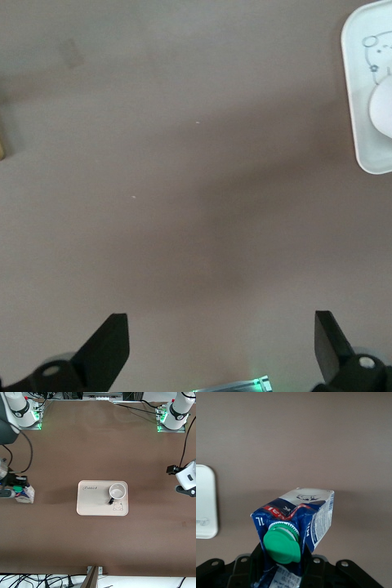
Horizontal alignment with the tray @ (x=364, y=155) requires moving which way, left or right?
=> right
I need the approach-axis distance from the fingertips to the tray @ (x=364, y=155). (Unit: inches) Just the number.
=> 11.8
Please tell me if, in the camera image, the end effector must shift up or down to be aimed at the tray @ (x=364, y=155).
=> up
